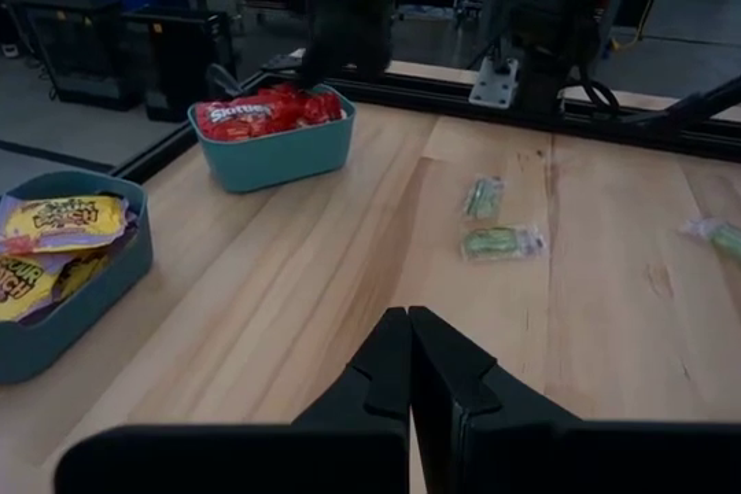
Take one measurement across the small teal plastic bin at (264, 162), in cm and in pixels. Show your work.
Real size ~ 14.1 cm
Edge pixels: (203, 151), (352, 127)
Size in pixels = sqrt((352 - 203)**2 + (151 - 127)**2) = 151 px
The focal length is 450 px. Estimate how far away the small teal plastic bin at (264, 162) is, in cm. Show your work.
Depth = focal length * real size / size in pixels = 450 * 14.1 / 151 = 42.0 cm
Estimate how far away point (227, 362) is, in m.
0.284
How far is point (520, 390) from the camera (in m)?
0.065
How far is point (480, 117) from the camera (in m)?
0.564
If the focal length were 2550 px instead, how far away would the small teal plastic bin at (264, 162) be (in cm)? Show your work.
Depth = focal length * real size / size in pixels = 2550 * 14.1 / 151 = 238.1 cm
